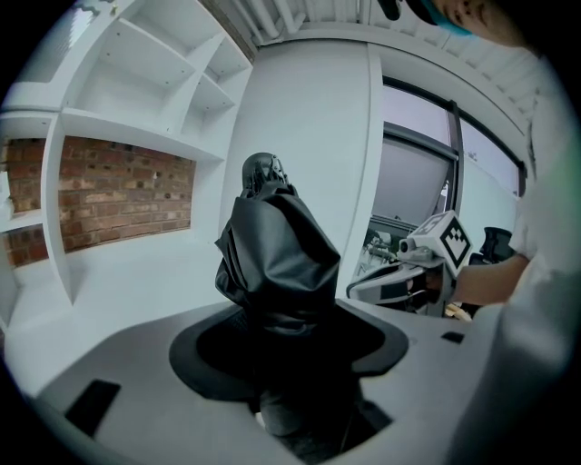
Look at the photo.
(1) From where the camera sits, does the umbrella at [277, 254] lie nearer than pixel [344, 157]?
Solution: Yes.
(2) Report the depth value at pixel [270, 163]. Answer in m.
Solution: 0.102 m.
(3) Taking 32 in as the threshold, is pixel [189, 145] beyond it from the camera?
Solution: No.
